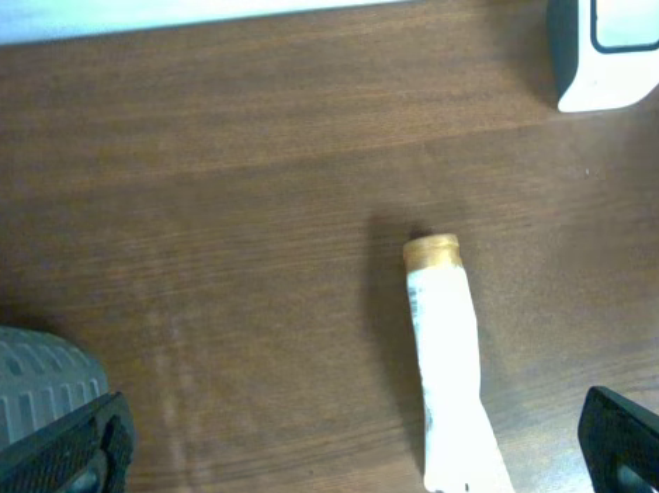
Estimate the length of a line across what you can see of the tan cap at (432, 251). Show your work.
Real size ~ 4.6 cm
Edges: (403, 255), (458, 249)
Size in the image = sqrt((458 - 403)**2 + (255 - 249)**2) = 55 px
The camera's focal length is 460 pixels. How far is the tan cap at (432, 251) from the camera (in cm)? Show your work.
Depth = focal length * real size / size in the image = 460 * 4.6 / 55 = 38.5 cm
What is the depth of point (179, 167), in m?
0.419
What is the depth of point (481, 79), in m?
0.454
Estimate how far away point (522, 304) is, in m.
0.423
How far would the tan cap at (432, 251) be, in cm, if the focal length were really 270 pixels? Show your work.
Depth = focal length * real size / size in the image = 270 * 4.6 / 55 = 22.6 cm
